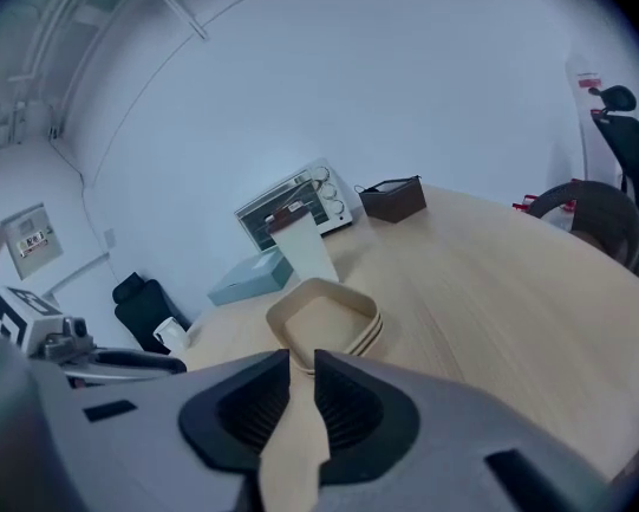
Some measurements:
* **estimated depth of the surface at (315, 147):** 77 centimeters
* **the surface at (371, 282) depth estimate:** 34 centimeters
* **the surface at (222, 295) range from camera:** 54 centimeters
